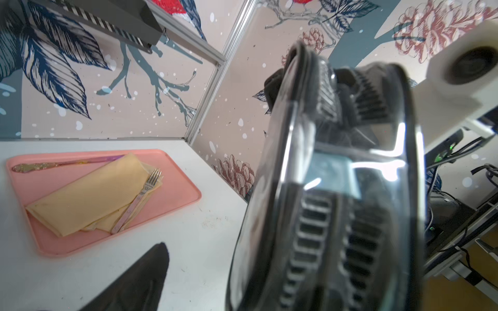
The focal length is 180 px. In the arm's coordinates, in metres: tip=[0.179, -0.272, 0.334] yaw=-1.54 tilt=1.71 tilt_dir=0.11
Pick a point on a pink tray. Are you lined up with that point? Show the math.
Pink tray: at (70, 243)
Going straight down, the gripper lands at: (248, 250)
Error right in the picture: about -0.198 m
Error up in the picture: about 0.180 m
Picture right, in the arm's axes = (cos(yaw), sin(yaw)) = (cos(-1.54), sin(-1.54)) = (0.031, -1.000)
Picture up, in the arm's axes = (-sin(yaw), cos(yaw)) = (1.000, 0.031)
Move = error right * picture right + error up * picture up = -0.198 * (0.031, -1.000) + 0.180 * (1.000, 0.031) = (0.174, 0.204) m
Target = tip + move = (0.179, -0.272) + (0.174, 0.204) = (0.353, -0.068) m
Length of the move = sqrt(0.174^2 + 0.204^2) = 0.268 m
Lined up (within 0.02 m)? 0.268 >= 0.02, so no
